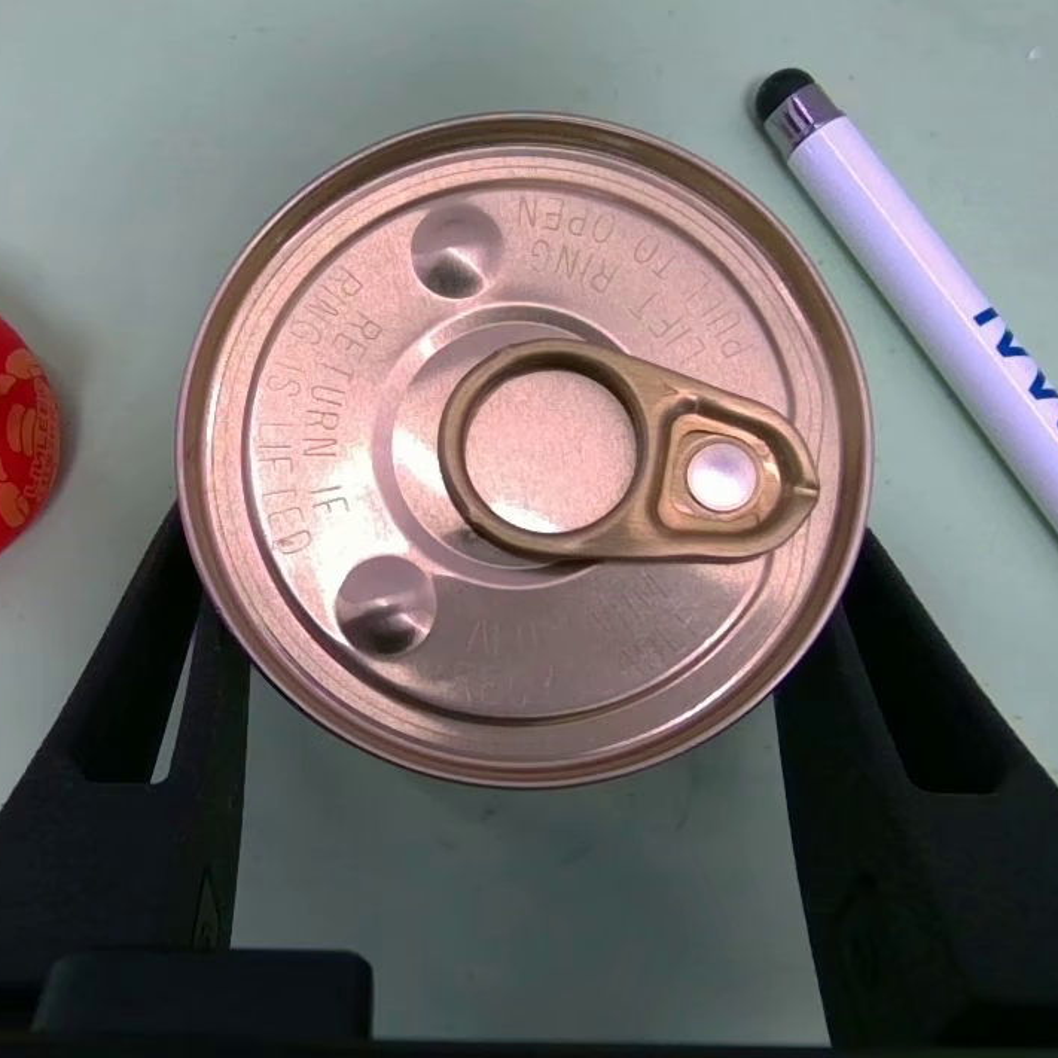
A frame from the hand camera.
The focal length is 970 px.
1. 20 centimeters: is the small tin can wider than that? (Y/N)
N
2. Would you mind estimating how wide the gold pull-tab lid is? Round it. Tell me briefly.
Maybe 2 centimeters.
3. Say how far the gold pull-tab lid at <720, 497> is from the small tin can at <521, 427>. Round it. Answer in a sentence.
That's roughly 2 centimeters.
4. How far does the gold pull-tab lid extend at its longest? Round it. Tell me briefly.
About 4 centimeters.
